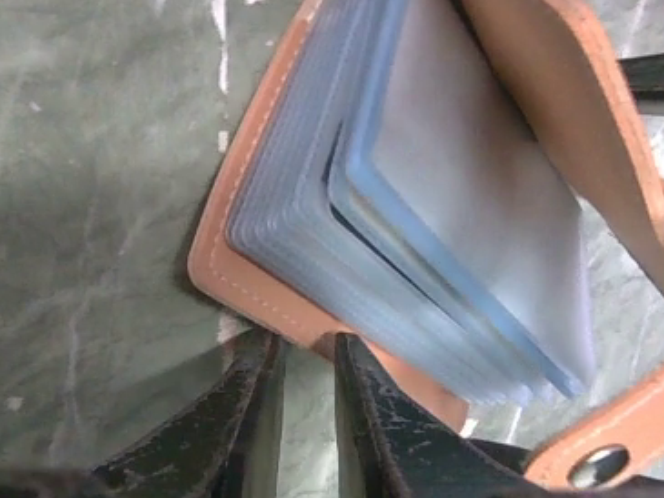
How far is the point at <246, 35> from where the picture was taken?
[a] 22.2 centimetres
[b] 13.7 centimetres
b
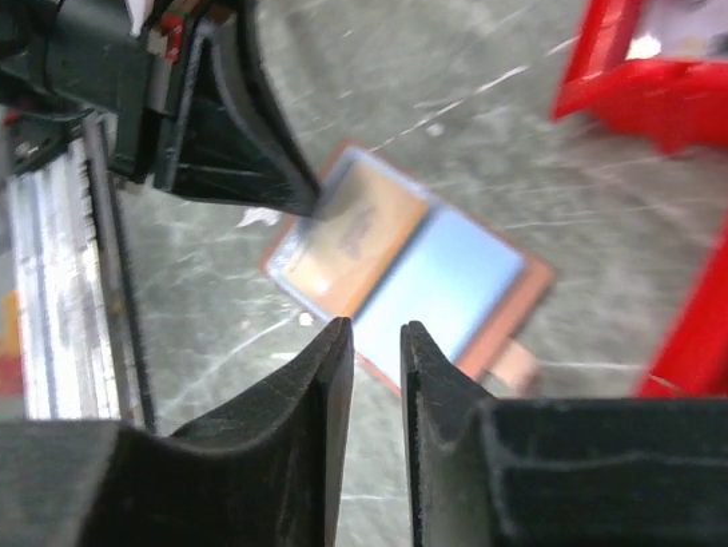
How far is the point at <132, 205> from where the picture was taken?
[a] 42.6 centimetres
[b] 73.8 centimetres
a
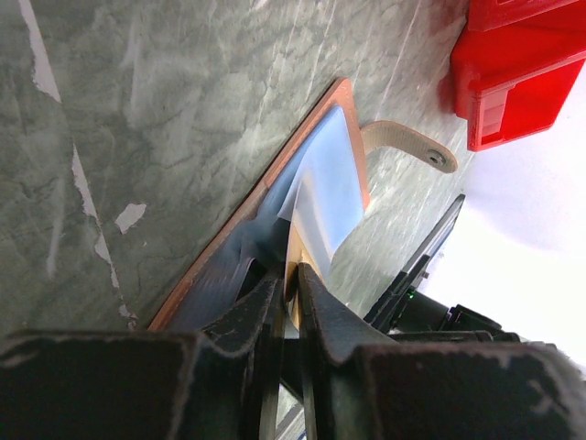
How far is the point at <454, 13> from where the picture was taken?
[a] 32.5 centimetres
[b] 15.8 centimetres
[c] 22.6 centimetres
c
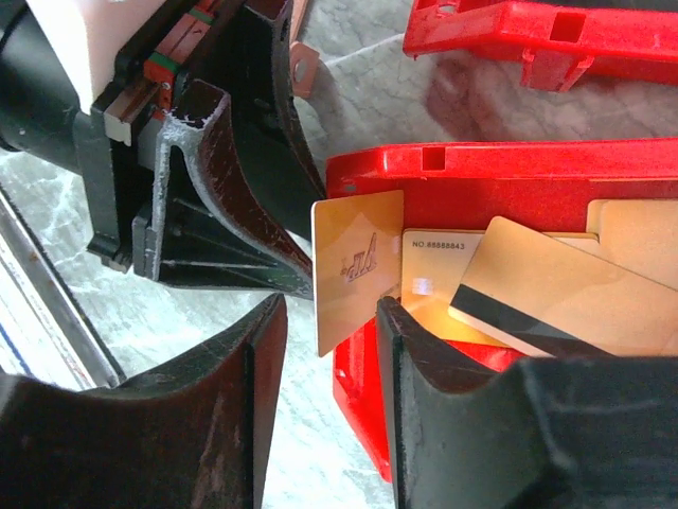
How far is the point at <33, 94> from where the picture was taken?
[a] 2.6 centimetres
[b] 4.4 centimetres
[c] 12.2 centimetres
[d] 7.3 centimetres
c
